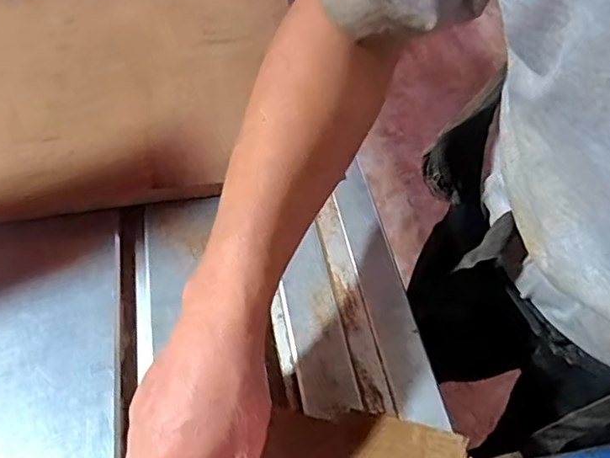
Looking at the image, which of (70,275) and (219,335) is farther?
(70,275)

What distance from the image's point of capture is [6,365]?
408 mm

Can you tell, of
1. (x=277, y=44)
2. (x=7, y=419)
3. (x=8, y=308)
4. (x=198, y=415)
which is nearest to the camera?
(x=198, y=415)

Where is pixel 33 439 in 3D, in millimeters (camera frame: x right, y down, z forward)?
(-192, 149, 381)

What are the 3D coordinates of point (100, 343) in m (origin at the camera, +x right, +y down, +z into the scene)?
(-0.159, 0.089, 0.421)

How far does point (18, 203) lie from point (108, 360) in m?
0.176

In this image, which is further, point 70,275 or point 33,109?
point 33,109

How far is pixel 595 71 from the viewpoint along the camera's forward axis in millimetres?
241

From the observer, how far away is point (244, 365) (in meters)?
0.299

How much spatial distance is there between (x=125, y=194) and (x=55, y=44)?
23.5 cm

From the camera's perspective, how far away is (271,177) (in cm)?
32.2

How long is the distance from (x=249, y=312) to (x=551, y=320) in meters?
0.255

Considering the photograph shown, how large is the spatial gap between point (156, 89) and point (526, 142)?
0.369 m

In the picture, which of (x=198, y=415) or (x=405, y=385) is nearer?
(x=198, y=415)

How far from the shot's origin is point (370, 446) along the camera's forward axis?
369 mm

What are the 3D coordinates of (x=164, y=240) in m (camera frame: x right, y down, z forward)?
(-0.122, 0.010, 0.471)

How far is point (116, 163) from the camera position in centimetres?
49.3

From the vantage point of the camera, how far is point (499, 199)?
1.429ft

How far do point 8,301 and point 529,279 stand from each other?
16.22 inches

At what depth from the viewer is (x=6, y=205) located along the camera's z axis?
1.566 ft

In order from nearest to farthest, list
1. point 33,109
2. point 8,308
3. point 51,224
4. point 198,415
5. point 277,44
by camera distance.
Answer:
point 198,415, point 277,44, point 8,308, point 51,224, point 33,109

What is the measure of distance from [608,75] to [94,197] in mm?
404

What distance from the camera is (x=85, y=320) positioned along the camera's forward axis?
43.1cm
